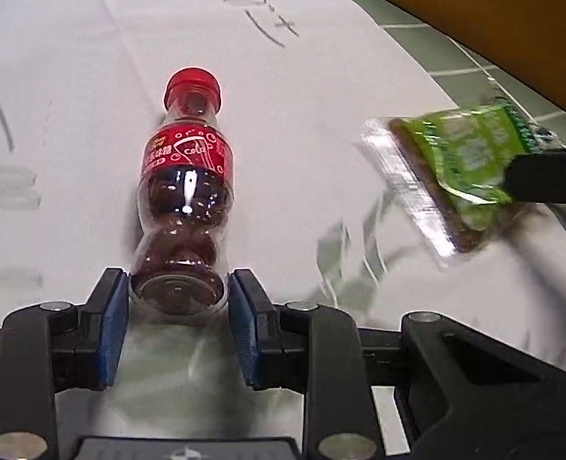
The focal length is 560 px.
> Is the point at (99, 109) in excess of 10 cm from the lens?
yes
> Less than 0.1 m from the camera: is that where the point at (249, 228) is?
no
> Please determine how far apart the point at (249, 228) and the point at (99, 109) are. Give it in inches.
I'd say 3.3 in.
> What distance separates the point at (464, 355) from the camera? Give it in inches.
Around 3.7 in.
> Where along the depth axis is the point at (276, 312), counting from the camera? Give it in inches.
I'd say 4.7 in.
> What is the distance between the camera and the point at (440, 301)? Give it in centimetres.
It's 19.8 cm away.
